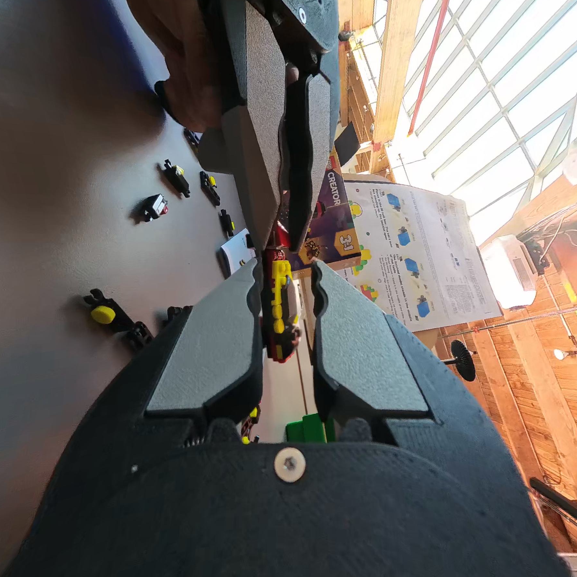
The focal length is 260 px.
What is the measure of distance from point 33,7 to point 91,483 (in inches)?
7.04

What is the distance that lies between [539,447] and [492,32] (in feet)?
23.017

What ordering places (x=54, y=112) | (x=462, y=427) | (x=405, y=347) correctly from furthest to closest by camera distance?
(x=54, y=112), (x=405, y=347), (x=462, y=427)

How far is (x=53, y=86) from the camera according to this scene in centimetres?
11.0

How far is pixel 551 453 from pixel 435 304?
18.306 ft

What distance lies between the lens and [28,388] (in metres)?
0.081

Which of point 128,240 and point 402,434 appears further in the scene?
point 128,240

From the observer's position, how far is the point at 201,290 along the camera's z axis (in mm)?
197

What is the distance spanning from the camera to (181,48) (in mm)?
148

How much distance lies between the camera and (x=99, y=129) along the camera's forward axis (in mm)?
130

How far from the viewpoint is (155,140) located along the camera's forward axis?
0.583ft

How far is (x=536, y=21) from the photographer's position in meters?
3.866

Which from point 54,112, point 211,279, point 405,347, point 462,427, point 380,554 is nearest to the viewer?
point 380,554

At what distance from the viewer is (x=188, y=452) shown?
52 millimetres

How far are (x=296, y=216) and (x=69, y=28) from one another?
0.461 feet

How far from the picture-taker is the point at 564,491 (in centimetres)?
372.6

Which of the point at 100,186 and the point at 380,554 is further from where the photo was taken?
the point at 100,186

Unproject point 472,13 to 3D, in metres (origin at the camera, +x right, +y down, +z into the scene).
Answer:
(3.386, -5.082, 4.716)

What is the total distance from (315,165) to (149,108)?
0.126m

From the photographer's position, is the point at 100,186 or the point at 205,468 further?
the point at 100,186

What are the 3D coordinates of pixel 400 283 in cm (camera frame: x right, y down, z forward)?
(19.6, -1.0, 45.2)

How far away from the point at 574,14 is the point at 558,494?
21.008ft

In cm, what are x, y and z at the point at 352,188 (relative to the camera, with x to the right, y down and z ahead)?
(11.8, -18.5, 47.6)
